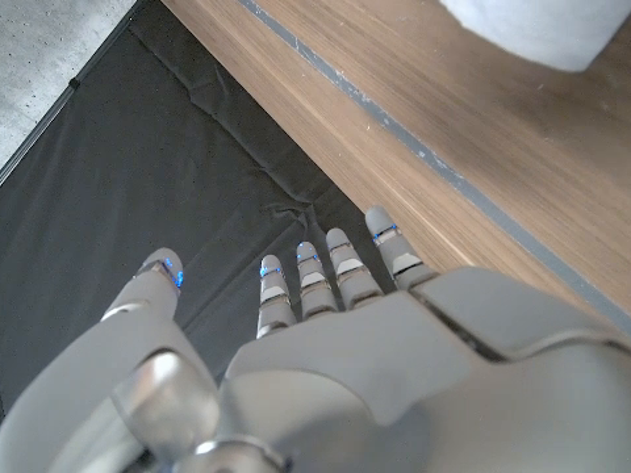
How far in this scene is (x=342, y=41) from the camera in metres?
0.22

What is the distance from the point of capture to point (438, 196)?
10.32 inches

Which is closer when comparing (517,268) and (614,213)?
(614,213)

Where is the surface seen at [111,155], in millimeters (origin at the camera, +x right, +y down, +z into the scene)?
(-507, -185, 662)

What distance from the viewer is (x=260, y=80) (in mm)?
464

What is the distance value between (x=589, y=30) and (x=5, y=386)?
97.3 cm

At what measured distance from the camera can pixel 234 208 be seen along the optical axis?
54.6 cm

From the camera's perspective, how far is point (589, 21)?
10.3 centimetres

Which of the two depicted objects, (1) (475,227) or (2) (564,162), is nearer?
(2) (564,162)

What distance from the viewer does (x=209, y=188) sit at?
1.873 ft

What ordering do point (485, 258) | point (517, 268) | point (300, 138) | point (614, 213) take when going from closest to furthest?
point (614, 213) < point (517, 268) < point (485, 258) < point (300, 138)

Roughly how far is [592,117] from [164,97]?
30.08 inches

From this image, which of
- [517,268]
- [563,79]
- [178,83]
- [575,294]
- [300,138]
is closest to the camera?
[563,79]

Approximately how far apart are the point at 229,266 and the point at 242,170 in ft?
0.58

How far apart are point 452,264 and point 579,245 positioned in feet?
0.54

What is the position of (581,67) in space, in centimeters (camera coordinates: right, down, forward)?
(8.7, -5.1, 11.3)

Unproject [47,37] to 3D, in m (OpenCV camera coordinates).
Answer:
(-0.730, -0.501, 0.711)

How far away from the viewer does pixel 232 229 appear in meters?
0.54

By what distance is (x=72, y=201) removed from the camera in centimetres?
65.4

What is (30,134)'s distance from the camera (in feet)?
2.54

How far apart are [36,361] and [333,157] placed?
0.74 m

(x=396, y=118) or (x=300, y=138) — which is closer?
(x=396, y=118)

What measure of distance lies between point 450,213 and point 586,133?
0.14m
